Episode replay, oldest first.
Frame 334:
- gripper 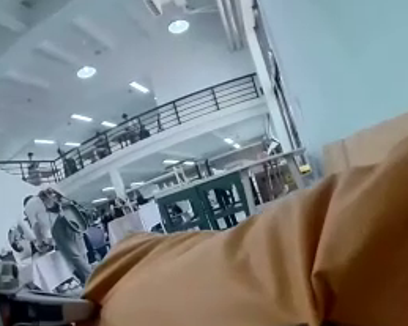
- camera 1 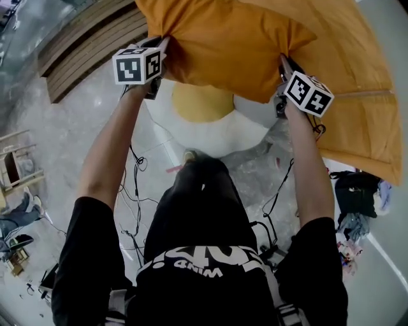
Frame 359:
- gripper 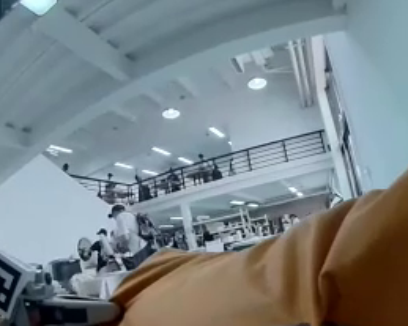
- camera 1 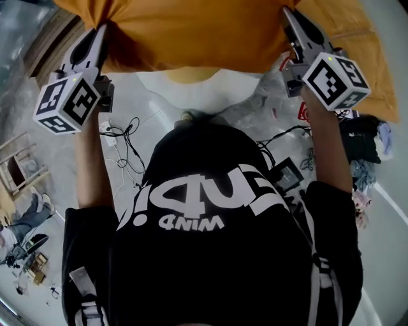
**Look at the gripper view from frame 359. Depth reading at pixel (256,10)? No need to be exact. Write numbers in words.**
One hundred ninety-two centimetres.

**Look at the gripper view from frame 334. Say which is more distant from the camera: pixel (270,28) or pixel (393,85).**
Pixel (270,28).

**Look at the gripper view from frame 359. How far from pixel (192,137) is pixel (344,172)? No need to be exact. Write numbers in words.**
Four hundred centimetres.

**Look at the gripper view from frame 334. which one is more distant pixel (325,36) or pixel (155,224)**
Pixel (155,224).

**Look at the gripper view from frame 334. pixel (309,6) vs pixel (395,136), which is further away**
Pixel (309,6).

